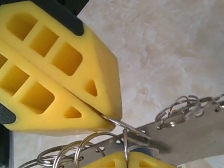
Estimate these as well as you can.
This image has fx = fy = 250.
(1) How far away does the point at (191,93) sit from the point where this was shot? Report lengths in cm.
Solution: about 37 centimeters
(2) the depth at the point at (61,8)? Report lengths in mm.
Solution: about 97 millimeters
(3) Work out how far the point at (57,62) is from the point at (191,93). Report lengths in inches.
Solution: about 12 inches
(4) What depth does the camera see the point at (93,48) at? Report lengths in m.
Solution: about 0.10 meters
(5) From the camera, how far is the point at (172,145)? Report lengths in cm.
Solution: about 13 centimeters
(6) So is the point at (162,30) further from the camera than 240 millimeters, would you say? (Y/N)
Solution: Y
